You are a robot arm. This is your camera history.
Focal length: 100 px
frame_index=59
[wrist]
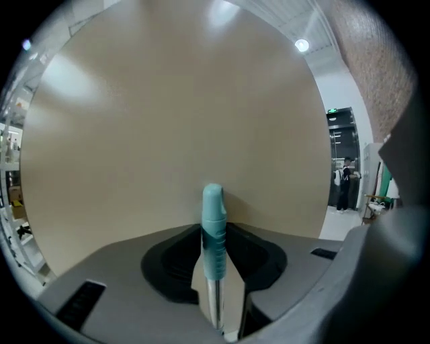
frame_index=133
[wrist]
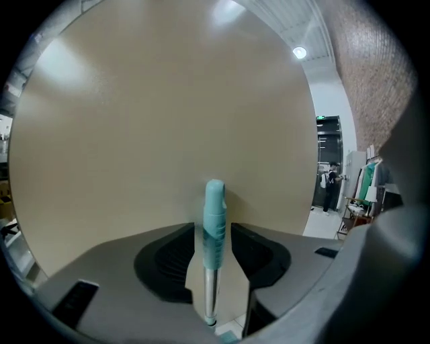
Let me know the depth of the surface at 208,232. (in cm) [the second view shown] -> 9.2 centimeters.
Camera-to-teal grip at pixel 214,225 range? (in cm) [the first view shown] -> 9.1 centimeters.
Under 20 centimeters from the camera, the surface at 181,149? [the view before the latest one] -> Yes.
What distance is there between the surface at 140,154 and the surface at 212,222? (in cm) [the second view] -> 9.2 centimeters.
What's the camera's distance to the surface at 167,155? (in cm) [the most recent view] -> 8.8 centimeters.
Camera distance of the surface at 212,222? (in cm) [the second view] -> 8.9 centimeters.
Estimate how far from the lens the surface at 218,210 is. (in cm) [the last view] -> 8.9 centimeters.
